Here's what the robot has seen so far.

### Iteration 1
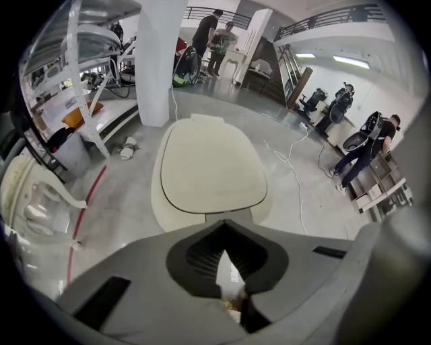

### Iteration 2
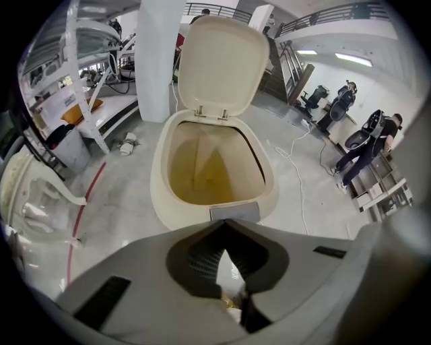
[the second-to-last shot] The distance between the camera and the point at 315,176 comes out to 3 feet.
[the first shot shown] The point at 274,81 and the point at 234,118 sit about 9 feet from each other.
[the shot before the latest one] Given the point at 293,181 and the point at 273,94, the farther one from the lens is the point at 273,94.
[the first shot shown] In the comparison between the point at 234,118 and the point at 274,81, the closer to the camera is the point at 234,118.
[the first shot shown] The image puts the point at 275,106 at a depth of 5 feet.
